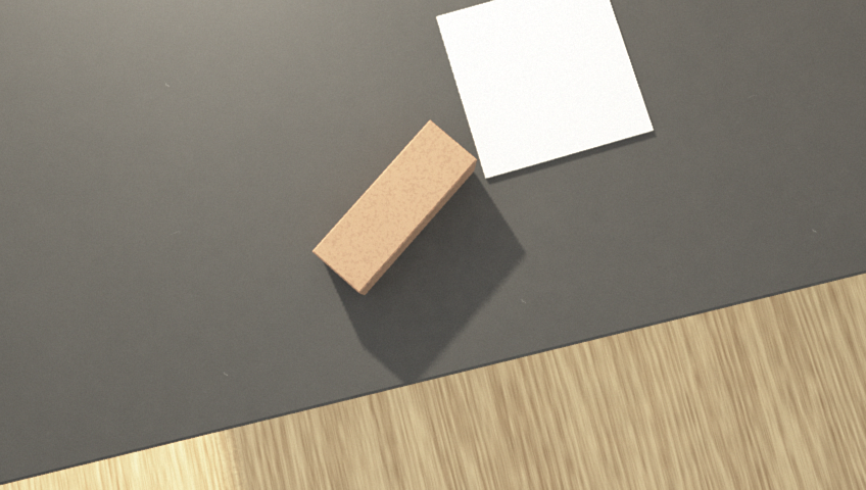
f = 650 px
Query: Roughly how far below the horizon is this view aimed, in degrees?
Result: 83
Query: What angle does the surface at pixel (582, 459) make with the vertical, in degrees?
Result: 90
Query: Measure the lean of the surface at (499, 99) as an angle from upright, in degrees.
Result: 90
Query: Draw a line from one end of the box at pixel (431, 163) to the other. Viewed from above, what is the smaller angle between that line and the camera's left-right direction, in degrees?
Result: 49
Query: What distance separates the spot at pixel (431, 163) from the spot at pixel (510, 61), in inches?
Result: 4
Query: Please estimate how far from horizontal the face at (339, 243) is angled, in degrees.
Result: 0
